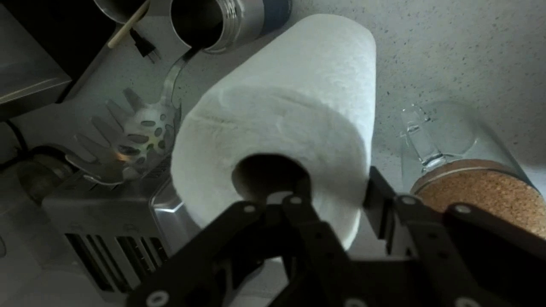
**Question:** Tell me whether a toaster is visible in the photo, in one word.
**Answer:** Yes

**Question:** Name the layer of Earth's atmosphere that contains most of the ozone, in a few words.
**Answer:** The stratosphere

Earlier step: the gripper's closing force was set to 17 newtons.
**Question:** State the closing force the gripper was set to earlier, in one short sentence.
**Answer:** The closing force was set to 17 newtons.

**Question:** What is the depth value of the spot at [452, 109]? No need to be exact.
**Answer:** about 427 mm

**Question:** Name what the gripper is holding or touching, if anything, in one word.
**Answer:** Roll

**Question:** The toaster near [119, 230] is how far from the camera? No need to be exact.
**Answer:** about 471 mm

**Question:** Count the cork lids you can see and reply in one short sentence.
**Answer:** There is one cork lid.

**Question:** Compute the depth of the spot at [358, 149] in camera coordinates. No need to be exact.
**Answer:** about 142 mm

